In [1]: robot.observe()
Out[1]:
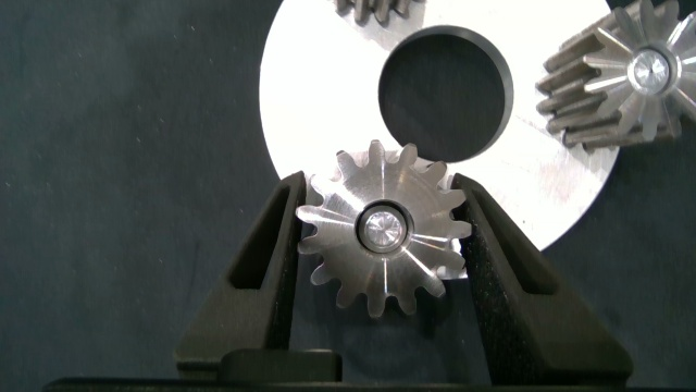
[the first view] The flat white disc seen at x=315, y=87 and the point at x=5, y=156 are 0.122 m apart.
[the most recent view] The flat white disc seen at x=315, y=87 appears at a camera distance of 0.134 m.
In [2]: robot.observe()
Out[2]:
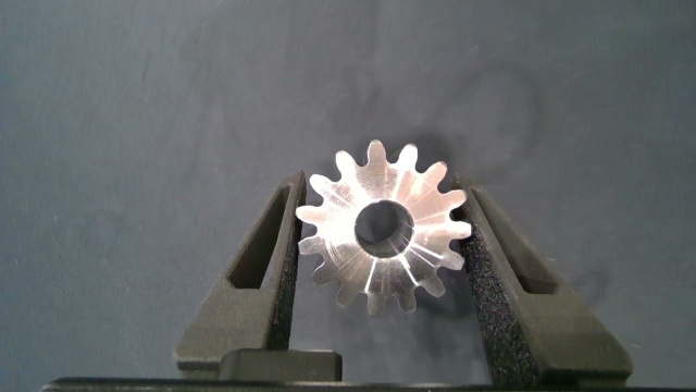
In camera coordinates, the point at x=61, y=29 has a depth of 0.166 m.
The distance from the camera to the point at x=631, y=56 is 0.152 m.
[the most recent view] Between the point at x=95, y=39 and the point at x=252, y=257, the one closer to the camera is the point at x=252, y=257.
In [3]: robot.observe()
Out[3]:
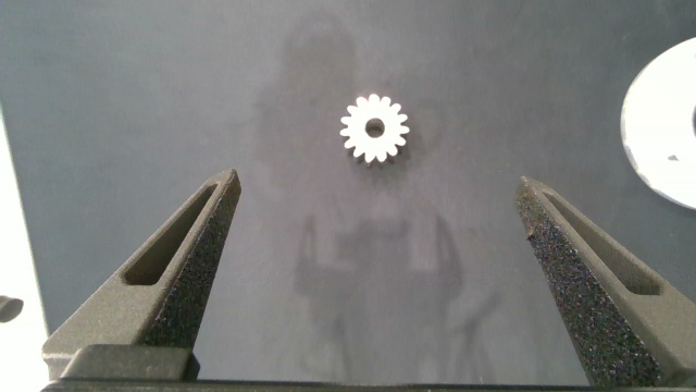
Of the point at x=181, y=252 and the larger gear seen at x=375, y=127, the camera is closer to the point at x=181, y=252.
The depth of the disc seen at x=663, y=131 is 0.277 m.
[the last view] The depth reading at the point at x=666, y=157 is 0.276 m.
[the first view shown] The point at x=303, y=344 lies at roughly 0.142 m from the camera.
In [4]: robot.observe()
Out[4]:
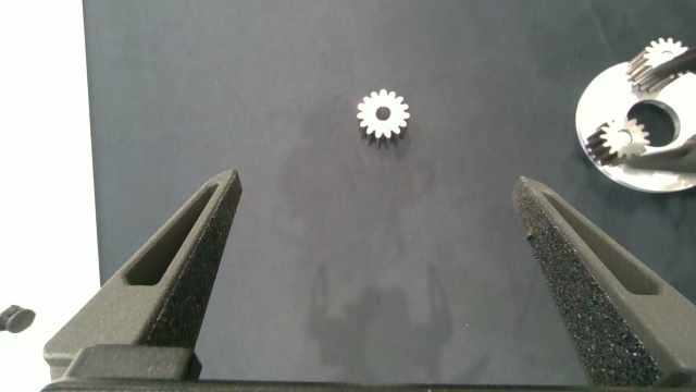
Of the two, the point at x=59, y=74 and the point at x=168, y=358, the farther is the point at x=59, y=74.
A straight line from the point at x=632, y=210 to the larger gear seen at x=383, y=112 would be 0.265 m long.
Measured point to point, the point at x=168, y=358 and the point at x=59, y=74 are 0.508 m apart.
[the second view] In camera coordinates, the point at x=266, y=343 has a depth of 0.066 m.
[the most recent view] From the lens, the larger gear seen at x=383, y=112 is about 0.358 m away.
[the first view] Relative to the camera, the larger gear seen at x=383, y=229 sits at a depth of 0.098 m.
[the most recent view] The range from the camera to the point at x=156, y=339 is 0.070 m.
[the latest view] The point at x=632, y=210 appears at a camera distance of 0.345 m.
